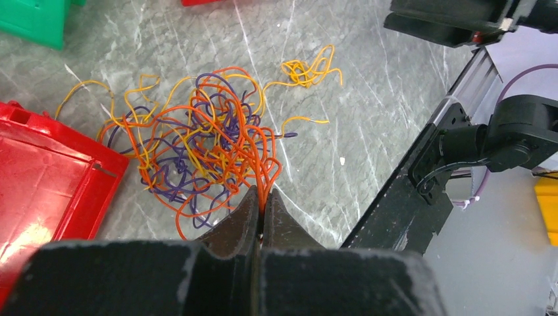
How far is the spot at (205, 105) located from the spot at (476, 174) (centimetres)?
My estimate is 49.8 cm.
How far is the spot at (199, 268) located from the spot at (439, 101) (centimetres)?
My estimate is 54.7 cm.
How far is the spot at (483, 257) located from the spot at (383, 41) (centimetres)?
My estimate is 41.3 cm.
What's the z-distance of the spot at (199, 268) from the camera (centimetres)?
3.7 cm.
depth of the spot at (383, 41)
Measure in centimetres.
Close to 43.2 cm.
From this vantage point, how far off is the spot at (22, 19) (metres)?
Roughly 0.186 m from the viewpoint.
